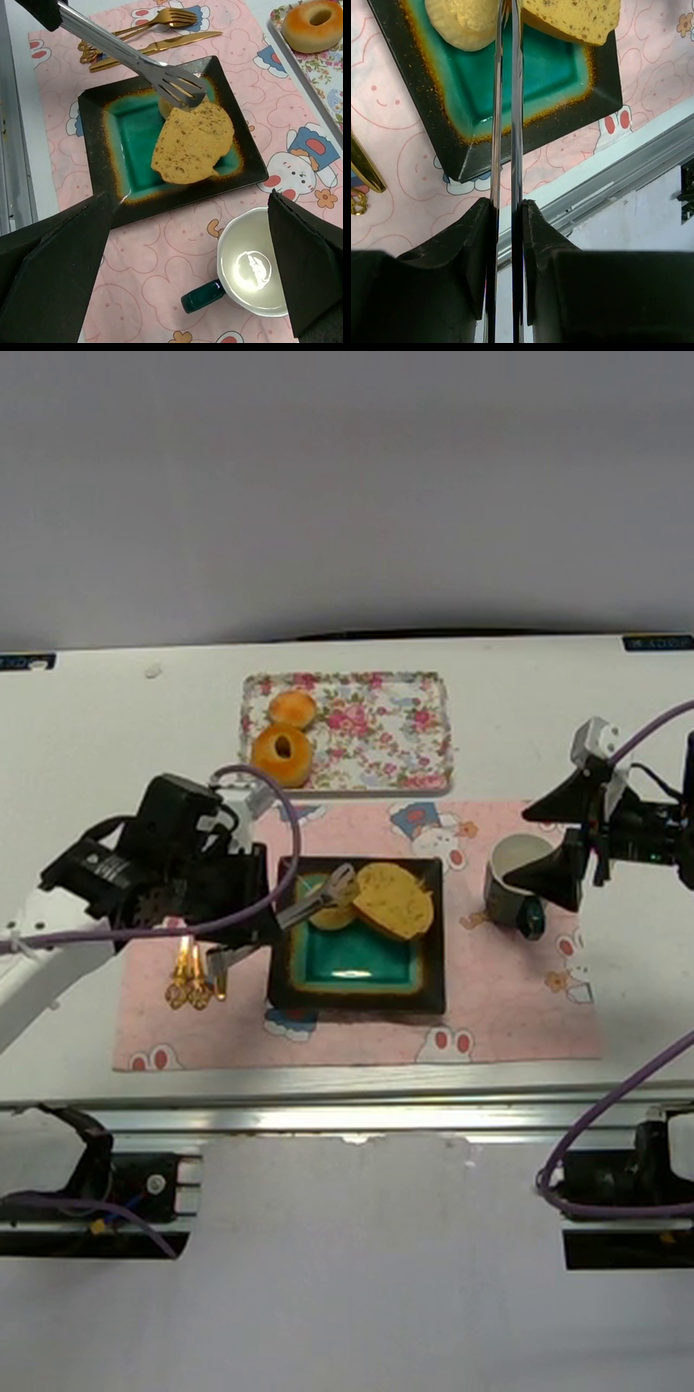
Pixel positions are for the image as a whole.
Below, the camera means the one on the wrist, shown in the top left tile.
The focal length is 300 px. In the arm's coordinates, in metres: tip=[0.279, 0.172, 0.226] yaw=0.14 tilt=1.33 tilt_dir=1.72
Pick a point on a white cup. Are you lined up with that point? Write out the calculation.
White cup: pixel (255, 264)
Going straight down, the gripper lands at: (199, 258)
Error right in the image ≈ 0.062 m
Error up in the image ≈ -0.007 m
Image right, in the arm's axes = (cos(yaw), sin(yaw)) = (cos(0.14), sin(0.14)) = (0.990, 0.140)
Image up, in the arm's axes = (-sin(yaw), cos(yaw)) = (-0.140, 0.990)
Move = error right * image right + error up * image up = 0.062 * (0.990, 0.140) + (-0.007) * (-0.140, 0.990) = (0.062, 0.002) m
Goal = tip + move = (0.279, 0.172) + (0.062, 0.002) = (0.341, 0.174) m
Length of the move = sqrt(0.062^2 + 0.002^2) = 0.062 m
Lined up (within 0.02 m)? 0.062 >= 0.02, so no
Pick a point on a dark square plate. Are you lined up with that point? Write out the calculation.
Dark square plate: pixel (90, 147)
Going straight down, the gripper lands at: (199, 258)
Error right in the image ≈ -0.142 m
Error up in the image ≈ 0.135 m
Image right, in the arm's axes = (cos(yaw), sin(yaw)) = (cos(0.14), sin(0.14)) = (0.990, 0.140)
Image up, in the arm's axes = (-sin(yaw), cos(yaw)) = (-0.140, 0.990)
Move = error right * image right + error up * image up = -0.142 * (0.990, 0.140) + 0.135 * (-0.140, 0.990) = (-0.159, 0.114) m
Goal = tip + move = (0.279, 0.172) + (-0.159, 0.114) = (0.120, 0.286) m
Length of the move = sqrt((-0.159)^2 + 0.114^2) = 0.196 m
Lined up (within 0.02 m)? 0.196 >= 0.02, so no
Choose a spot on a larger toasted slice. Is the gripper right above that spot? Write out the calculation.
Larger toasted slice: pixel (191, 143)
Going straight down, the gripper lands at: (199, 258)
Error right in the image ≈ -0.011 m
Error up in the image ≈ 0.124 m
Image right, in the arm's axes = (cos(yaw), sin(yaw)) = (cos(0.14), sin(0.14)) = (0.990, 0.140)
Image up, in the arm's axes = (-sin(yaw), cos(yaw)) = (-0.140, 0.990)
Move = error right * image right + error up * image up = -0.011 * (0.990, 0.140) + 0.124 * (-0.140, 0.990) = (-0.028, 0.121) m
Goal = tip + move = (0.279, 0.172) + (-0.028, 0.121) = (0.251, 0.293) m
Length of the move = sqrt((-0.028)^2 + 0.121^2) = 0.124 m
Lined up (within 0.02 m)? 0.124 >= 0.02, so no
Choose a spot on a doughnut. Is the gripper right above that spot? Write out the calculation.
Doughnut: pixel (313, 26)
Going straight down, the gripper lands at: (199, 258)
Error right in the image ≈ 0.163 m
Error up in the image ≈ 0.315 m
Image right, in the arm's axes = (cos(yaw), sin(yaw)) = (cos(0.14), sin(0.14)) = (0.990, 0.140)
Image up, in the arm's axes = (-sin(yaw), cos(yaw)) = (-0.140, 0.990)
Move = error right * image right + error up * image up = 0.163 * (0.990, 0.140) + 0.315 * (-0.140, 0.990) = (0.117, 0.335) m
Goal = tip + move = (0.279, 0.172) + (0.117, 0.335) = (0.396, 0.507) m
Length of the move = sqrt(0.117^2 + 0.335^2) = 0.355 m
Lined up (within 0.02 m)? 0.355 >= 0.02, so no
